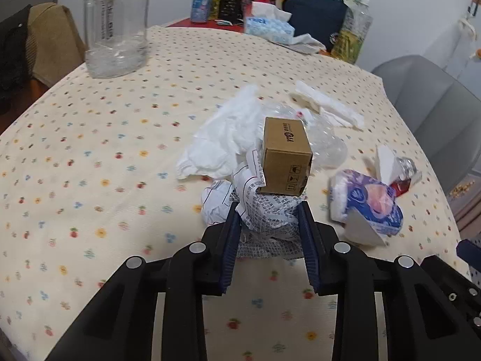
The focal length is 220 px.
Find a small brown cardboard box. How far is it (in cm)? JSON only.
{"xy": [286, 154], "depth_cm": 9.8}
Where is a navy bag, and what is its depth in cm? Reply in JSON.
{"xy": [318, 16], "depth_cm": 58.5}
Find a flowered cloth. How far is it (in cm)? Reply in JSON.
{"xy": [86, 192], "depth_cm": 13.1}
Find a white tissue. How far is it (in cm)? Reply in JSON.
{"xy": [337, 113], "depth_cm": 28.7}
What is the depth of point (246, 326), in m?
0.101
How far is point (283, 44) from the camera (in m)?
0.556
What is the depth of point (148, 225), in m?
0.133
